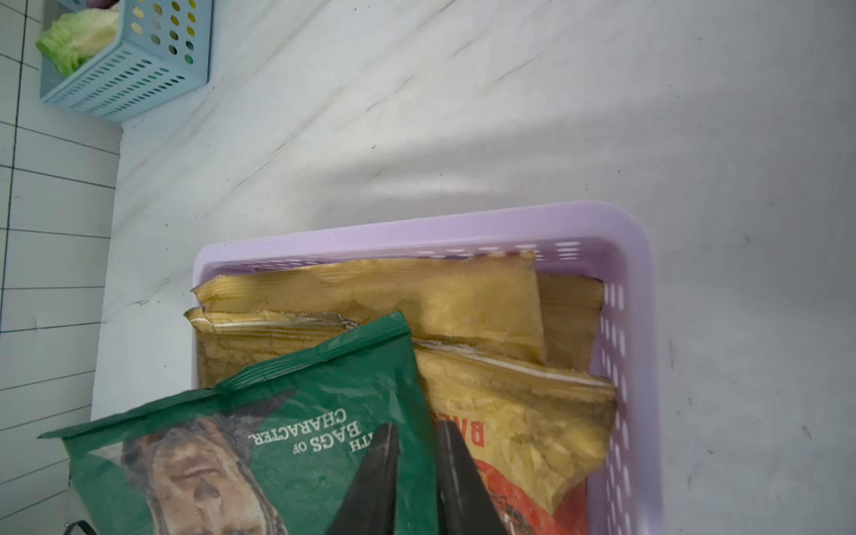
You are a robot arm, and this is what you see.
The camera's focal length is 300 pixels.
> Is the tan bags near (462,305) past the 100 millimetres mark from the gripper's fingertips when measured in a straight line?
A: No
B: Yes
A
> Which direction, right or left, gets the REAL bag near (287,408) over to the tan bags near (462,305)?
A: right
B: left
A
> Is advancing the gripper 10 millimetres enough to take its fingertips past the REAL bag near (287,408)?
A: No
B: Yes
A
